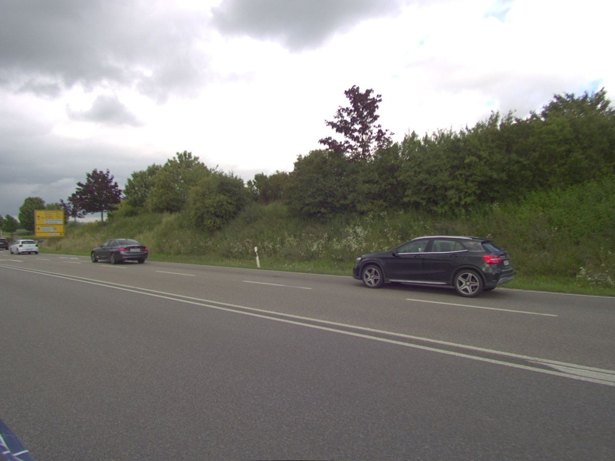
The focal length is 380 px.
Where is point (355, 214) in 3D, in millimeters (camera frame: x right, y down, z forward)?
(2692, -855, 21840)

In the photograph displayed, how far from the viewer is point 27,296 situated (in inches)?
374

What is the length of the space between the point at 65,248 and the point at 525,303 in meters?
50.7

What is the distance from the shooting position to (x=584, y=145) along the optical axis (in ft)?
55.4

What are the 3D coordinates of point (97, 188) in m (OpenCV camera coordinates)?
(-27.07, -5.22, 48.26)

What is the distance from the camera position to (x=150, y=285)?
12.2m

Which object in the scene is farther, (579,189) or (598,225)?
(579,189)

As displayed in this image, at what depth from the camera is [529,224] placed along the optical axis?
15.9 m

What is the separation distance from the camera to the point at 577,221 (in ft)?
48.7

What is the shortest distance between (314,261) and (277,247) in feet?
9.51

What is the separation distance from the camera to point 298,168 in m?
24.2

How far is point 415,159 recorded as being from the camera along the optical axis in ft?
64.1

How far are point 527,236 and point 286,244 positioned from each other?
11945 millimetres

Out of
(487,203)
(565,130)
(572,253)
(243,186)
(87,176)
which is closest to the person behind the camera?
(572,253)

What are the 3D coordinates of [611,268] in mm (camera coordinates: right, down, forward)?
(9546, 1168, 12454)

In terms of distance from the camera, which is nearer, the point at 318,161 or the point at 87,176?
the point at 318,161

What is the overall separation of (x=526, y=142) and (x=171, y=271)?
16839 millimetres

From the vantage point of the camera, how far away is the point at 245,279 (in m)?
13.9

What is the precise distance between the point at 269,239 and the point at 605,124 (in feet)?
56.4

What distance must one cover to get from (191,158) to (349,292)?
134ft

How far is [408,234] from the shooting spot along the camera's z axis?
18570 mm

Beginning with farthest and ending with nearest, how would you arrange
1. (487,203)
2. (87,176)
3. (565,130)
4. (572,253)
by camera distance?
(87,176), (487,203), (565,130), (572,253)

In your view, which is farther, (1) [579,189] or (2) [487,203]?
(2) [487,203]
